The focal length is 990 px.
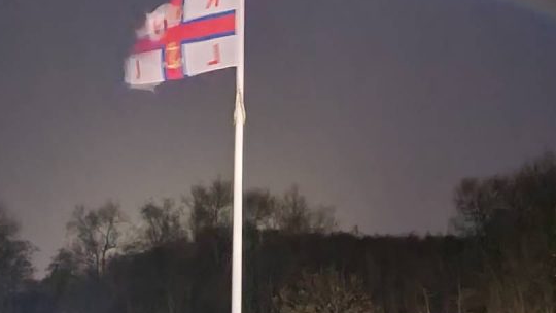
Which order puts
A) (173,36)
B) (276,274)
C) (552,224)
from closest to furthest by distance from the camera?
(173,36), (552,224), (276,274)

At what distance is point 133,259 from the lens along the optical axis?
60864mm

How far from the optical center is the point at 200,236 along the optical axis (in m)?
56.5

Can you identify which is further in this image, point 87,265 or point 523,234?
point 87,265

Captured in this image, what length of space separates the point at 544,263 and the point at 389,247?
19.4 m

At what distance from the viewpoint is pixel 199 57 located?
2063cm

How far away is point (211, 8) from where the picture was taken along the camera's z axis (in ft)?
67.8

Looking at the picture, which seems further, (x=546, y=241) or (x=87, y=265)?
(x=87, y=265)

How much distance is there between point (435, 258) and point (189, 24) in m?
42.3

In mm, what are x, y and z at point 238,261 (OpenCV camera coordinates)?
(-773, 2029, 19089)

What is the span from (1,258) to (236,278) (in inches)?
1804

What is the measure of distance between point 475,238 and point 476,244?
38.2 inches

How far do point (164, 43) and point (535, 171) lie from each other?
3581cm

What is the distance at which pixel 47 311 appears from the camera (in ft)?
216

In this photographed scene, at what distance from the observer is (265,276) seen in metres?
55.3

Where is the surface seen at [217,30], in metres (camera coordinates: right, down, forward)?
(-1.26, -2.60, 20.54)

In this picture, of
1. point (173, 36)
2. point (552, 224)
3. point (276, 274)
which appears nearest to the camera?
point (173, 36)

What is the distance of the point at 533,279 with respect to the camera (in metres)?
45.1

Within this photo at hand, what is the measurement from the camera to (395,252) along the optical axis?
2473 inches

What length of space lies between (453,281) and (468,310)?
3.83m

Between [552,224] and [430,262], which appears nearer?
[552,224]

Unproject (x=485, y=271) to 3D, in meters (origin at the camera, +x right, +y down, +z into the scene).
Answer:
(10.35, 5.76, 49.96)

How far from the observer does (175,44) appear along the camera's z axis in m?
21.0
